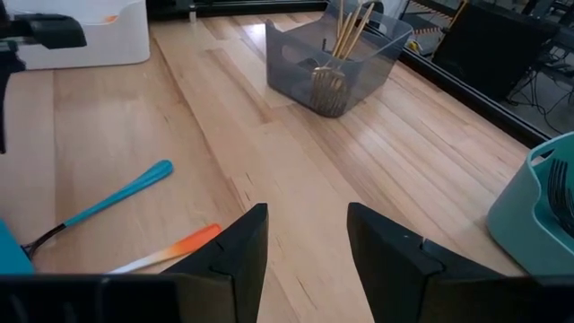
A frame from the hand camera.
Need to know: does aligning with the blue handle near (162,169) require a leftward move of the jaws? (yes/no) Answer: Yes.
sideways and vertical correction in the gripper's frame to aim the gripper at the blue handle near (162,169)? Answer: 126 mm to the left / 45 mm down.
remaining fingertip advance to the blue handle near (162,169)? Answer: About 157 mm.
